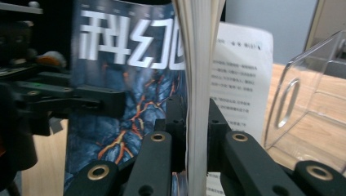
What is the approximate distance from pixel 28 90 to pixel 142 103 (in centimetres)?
8.7

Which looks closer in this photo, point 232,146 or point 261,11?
point 232,146

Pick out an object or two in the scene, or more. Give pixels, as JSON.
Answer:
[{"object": "loose white page", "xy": [241, 77]}]

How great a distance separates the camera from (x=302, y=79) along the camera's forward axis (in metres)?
0.227

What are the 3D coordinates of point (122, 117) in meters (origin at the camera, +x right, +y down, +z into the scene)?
(-0.043, 0.017, 0.153)

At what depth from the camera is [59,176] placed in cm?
29.2

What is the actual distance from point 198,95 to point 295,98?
0.765 feet

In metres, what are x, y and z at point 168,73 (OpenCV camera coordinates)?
(-0.003, -0.021, 0.151)

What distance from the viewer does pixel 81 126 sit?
0.513ft

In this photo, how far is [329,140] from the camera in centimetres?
26.5

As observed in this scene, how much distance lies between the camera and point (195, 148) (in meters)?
0.069

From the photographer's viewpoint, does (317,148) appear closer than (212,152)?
No

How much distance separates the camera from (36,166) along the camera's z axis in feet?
1.058

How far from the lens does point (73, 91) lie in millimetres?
142

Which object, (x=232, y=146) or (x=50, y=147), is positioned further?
(x=50, y=147)

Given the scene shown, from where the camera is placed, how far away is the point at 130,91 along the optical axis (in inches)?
6.00

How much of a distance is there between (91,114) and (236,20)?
5.681ft

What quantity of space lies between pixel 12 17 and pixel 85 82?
0.083 m
